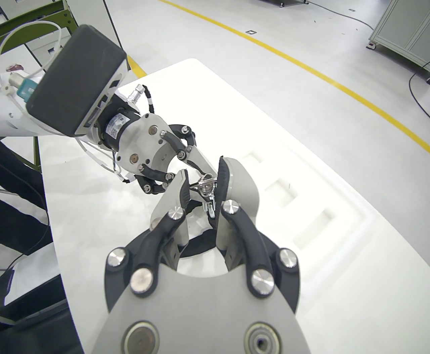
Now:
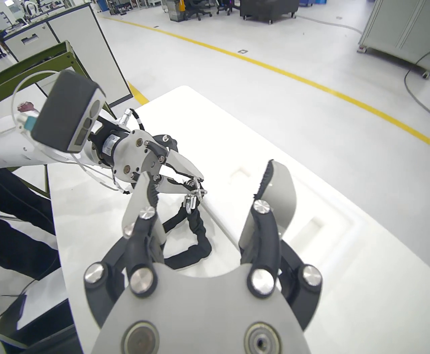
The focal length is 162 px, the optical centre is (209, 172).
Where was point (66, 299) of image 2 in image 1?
[58, 275]
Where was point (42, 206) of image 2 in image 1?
[31, 178]
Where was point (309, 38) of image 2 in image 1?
[321, 26]
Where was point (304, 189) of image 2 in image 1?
[317, 179]
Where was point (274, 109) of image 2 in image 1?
[279, 98]
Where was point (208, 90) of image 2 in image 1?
[212, 70]
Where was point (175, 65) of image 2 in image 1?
[178, 40]
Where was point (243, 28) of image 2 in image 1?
[252, 8]
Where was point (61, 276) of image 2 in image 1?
[52, 252]
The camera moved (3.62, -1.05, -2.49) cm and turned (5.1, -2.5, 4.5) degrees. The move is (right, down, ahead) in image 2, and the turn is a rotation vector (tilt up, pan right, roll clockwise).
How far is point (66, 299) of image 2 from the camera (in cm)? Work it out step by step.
Match in image 1: (58, 275)
Lens distortion: too large to triangulate
Depth ≈ 49.5 cm
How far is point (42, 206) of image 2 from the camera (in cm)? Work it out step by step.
Match in image 1: (31, 178)
Lens distortion: too large to triangulate
Depth ≈ 61.8 cm
